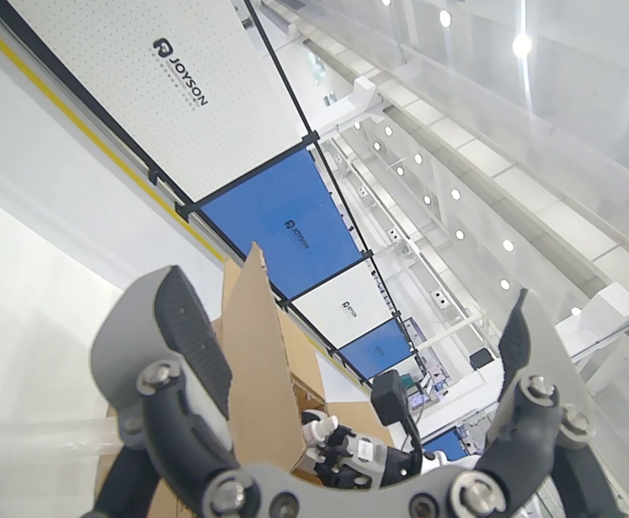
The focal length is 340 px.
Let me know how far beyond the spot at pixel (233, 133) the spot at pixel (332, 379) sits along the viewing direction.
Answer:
1.53 metres
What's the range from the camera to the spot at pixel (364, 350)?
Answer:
4.58 metres
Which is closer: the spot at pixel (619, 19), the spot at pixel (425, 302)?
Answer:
the spot at pixel (619, 19)
